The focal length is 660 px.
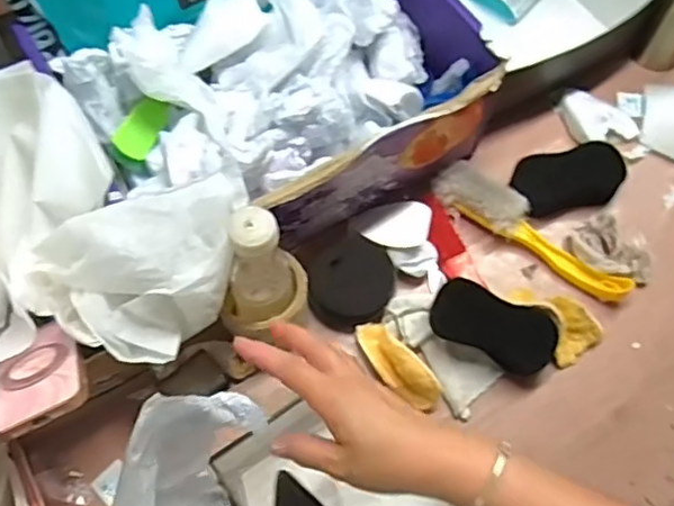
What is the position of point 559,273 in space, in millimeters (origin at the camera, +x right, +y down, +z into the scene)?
(240, 25, 713)

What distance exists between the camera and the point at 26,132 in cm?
60.0

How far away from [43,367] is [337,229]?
34.1cm

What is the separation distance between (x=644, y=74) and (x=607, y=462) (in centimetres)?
49.3

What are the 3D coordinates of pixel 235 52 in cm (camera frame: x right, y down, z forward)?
(-10.6, -20.7, 70.3)

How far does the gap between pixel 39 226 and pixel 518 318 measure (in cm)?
45.4

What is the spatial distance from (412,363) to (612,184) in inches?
12.50

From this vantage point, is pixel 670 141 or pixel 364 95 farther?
pixel 670 141

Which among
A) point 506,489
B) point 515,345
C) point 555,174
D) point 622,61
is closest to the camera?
point 506,489

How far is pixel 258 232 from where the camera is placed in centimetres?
52.2

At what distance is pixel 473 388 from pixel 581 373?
115 mm

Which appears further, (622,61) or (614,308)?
(622,61)

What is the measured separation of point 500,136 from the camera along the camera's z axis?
0.826 metres

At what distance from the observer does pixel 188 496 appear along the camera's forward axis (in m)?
0.522

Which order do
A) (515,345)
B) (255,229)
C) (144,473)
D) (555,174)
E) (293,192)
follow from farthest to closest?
(555,174) → (515,345) → (293,192) → (255,229) → (144,473)

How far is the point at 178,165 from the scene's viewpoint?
23.24 inches

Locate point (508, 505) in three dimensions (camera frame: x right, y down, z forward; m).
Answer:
(0.099, 0.146, 0.371)

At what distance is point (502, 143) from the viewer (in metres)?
0.824

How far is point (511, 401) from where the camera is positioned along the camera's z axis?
64.9 centimetres

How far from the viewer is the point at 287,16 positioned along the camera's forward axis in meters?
0.690

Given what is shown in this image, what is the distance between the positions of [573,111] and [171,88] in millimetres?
457

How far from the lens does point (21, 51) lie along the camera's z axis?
669mm

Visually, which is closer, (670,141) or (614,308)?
(614,308)
